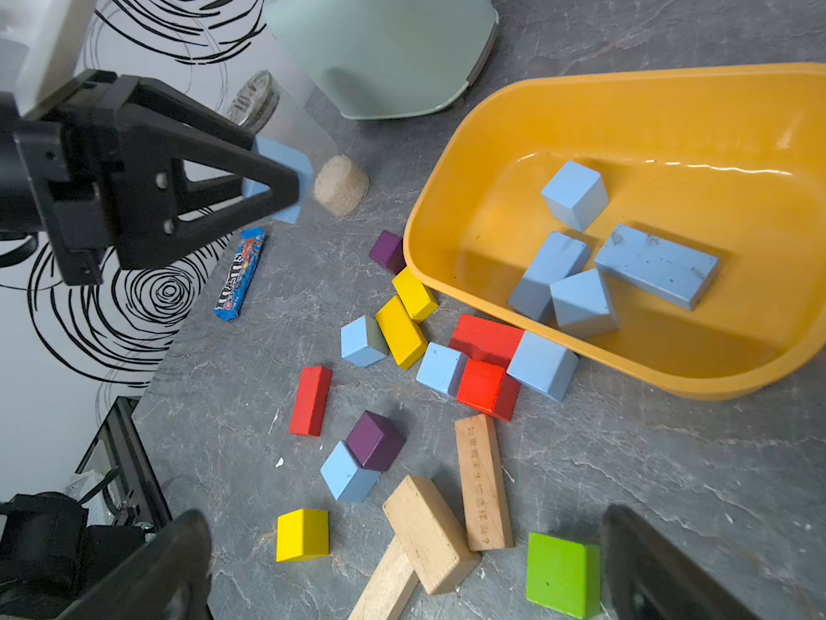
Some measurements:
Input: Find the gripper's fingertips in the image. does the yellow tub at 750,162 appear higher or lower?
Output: higher
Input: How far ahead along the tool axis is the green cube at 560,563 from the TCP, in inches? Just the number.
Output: 2.6
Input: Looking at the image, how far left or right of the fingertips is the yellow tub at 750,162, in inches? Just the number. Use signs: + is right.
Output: +8.1
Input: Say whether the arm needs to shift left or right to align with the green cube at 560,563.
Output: right
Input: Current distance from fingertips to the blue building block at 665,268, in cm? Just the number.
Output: 22.2
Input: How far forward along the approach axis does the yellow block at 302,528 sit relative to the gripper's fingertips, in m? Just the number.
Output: 0.143
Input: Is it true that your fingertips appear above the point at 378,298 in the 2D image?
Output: no
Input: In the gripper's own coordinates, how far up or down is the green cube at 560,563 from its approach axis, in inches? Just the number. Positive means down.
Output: +4.6
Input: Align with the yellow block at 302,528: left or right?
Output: left
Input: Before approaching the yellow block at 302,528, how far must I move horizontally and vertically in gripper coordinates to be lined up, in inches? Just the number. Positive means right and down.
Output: -3.2, +8.0
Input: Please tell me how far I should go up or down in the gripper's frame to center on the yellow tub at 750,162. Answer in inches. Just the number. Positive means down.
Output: -1.8
